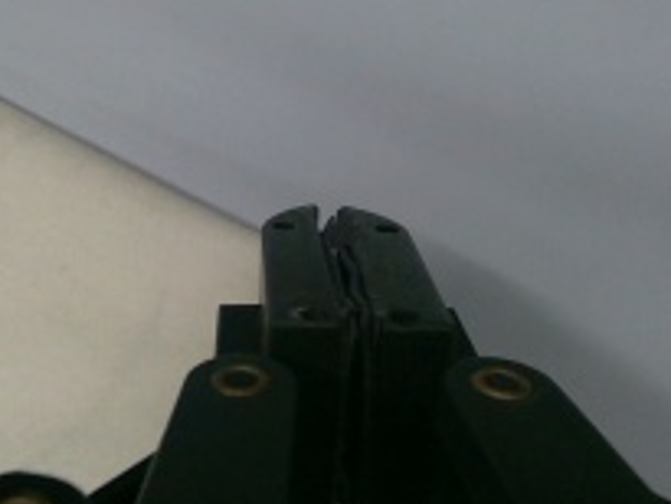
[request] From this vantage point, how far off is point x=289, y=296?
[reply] 8.1 cm.
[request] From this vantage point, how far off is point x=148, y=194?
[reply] 13.5 cm.
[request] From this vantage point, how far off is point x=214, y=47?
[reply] 14.9 cm.
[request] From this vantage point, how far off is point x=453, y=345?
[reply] 7.6 cm.
